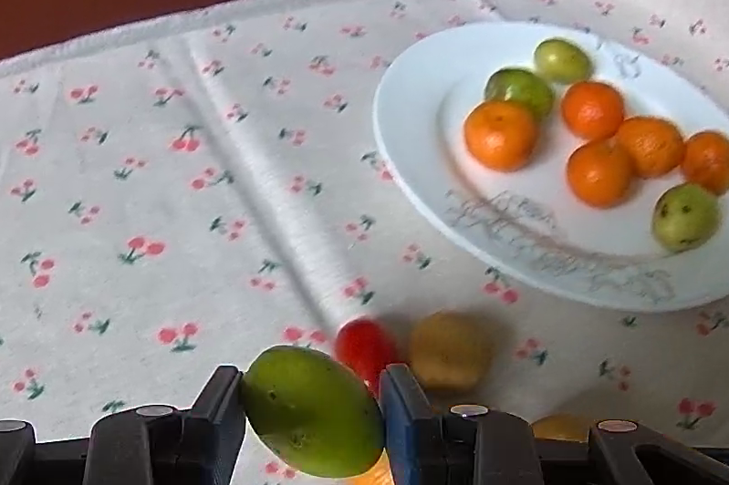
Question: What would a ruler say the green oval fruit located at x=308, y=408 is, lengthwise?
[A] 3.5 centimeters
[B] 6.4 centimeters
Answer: A

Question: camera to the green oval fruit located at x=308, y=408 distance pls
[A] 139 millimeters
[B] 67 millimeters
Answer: A

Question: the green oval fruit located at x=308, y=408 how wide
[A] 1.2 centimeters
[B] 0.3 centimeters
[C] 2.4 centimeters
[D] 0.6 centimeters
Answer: C

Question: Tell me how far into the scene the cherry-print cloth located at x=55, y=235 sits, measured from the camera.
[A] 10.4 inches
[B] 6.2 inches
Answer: A

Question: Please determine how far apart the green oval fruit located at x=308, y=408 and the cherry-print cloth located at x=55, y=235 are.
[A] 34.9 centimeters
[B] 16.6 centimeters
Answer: B

